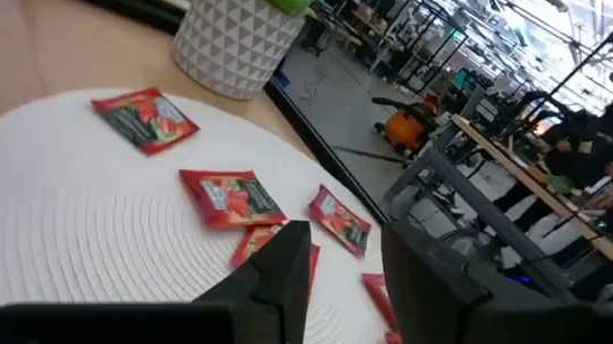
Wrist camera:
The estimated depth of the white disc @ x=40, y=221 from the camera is 0.20 metres.
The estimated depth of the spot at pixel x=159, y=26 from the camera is 0.49 metres.
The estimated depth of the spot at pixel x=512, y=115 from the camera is 2.81 metres.
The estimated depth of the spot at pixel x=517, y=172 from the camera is 2.20 metres.
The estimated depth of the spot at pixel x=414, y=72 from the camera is 4.59 metres.
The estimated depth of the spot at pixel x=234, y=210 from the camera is 0.29 metres.
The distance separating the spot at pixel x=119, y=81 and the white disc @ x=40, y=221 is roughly 0.19 metres.
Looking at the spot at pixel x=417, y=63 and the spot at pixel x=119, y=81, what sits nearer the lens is the spot at pixel x=119, y=81.
